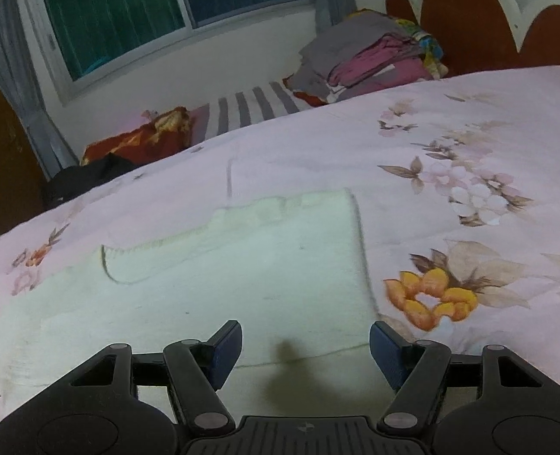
### What's the 3D distance the striped sheet at column 254, row 107 to the red cloth at column 142, row 137?
[1] 254 mm
[2] 546 mm
[3] 55 mm
[4] 118 mm
[2] 546 mm

### Could you estimate how far the pale cream knitted garment at column 228, row 271 is from the camera?
[1] 125 mm
[2] 272 mm
[2] 272 mm

### Which of the pink floral bedspread at column 501, row 158 and the striped sheet at column 254, row 107 is at the greater distance from the camera?
[1] the striped sheet
[2] the pink floral bedspread
[1] the striped sheet

### What's the straight distance from point column 112, row 316 over to the pink floral bedspread at column 501, row 158?
[1] 792 mm
[2] 1414 mm
[3] 443 mm
[4] 2526 mm
[3] 443 mm

